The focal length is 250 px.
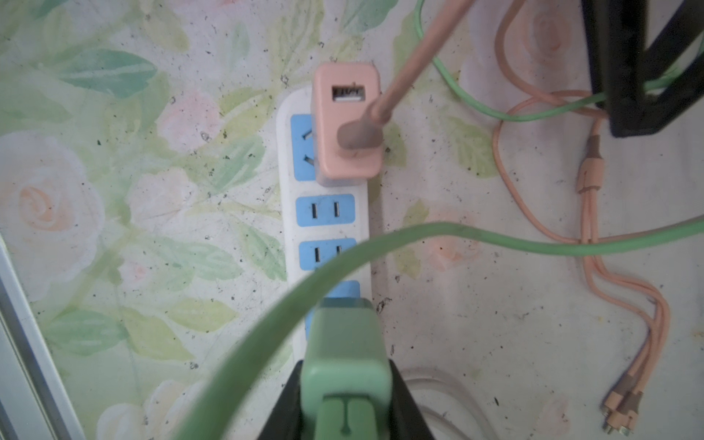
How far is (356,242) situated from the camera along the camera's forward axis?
14.6 cm

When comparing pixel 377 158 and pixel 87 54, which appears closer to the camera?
pixel 377 158

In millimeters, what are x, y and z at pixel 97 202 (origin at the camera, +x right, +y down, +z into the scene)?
(-156, -18, 155)

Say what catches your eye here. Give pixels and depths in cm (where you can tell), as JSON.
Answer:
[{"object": "green plug", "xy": [347, 343], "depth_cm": 7.5}, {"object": "pink adapter", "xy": [344, 118]}, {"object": "white power strip", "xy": [286, 213], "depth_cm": 14.0}]

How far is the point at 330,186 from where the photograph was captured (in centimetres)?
12.9

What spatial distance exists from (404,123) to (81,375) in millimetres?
270

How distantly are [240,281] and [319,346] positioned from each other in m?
0.115

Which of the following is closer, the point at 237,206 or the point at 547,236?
the point at 237,206

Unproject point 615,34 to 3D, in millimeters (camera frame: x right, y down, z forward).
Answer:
(89, -61, 82)

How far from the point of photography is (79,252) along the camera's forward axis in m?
0.156

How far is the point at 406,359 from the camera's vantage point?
0.617 ft

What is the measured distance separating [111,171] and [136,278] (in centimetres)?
6.6

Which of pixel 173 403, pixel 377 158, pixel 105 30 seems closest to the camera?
pixel 377 158

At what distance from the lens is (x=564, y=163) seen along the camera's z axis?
0.614 ft

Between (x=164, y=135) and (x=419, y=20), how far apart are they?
181 millimetres

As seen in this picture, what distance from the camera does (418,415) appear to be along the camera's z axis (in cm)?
6.4

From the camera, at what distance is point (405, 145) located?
0.172m

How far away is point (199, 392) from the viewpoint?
17.4 cm
